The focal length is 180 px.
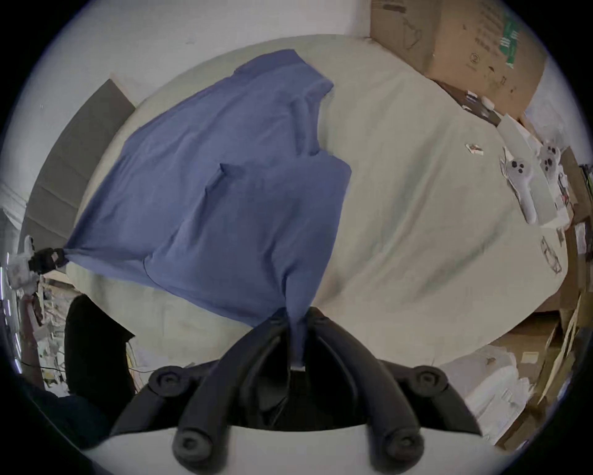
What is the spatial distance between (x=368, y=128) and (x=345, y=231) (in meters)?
0.156

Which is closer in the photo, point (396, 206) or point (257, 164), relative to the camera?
point (396, 206)

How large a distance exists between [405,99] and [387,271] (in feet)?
1.045

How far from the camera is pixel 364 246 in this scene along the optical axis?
0.533 feet

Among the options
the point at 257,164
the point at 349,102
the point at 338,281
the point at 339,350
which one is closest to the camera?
the point at 339,350

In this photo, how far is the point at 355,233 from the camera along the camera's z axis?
0.165 m

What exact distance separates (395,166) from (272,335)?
8.31 inches

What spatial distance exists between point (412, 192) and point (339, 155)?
3.79 inches

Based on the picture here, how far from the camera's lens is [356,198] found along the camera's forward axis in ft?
0.569

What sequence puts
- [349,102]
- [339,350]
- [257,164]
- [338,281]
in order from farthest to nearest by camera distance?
1. [349,102]
2. [257,164]
3. [338,281]
4. [339,350]

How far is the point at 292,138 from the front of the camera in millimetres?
197

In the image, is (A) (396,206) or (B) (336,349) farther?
(A) (396,206)

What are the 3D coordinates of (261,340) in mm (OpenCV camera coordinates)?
(-17, 49, 74)

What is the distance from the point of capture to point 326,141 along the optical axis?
7.79 inches

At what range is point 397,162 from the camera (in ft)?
0.583

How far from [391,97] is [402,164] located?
0.590ft

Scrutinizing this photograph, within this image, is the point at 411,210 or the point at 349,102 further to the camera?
the point at 349,102

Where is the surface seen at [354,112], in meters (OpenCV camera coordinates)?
(0.087, -0.187, 0.210)

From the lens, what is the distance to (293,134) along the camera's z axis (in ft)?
0.651

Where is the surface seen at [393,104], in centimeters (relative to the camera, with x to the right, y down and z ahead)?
(16.7, -23.0, 21.4)

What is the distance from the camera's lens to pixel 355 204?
17.2 cm

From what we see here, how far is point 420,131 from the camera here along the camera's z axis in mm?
189

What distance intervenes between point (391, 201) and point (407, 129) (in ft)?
0.450
